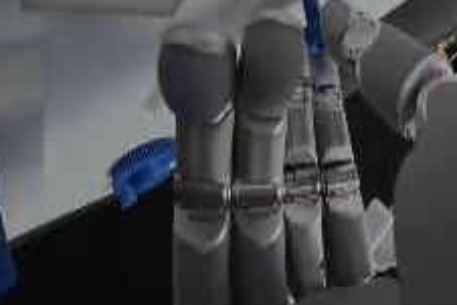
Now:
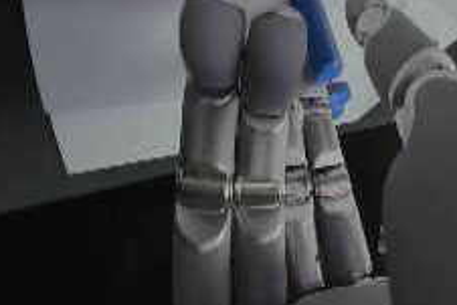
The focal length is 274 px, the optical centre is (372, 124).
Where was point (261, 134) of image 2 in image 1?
moved
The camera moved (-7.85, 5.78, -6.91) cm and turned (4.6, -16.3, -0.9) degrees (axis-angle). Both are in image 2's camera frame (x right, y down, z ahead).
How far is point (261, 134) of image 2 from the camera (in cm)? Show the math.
In image 1: it moved, so can't triangulate
Depth ≈ 7.9 cm
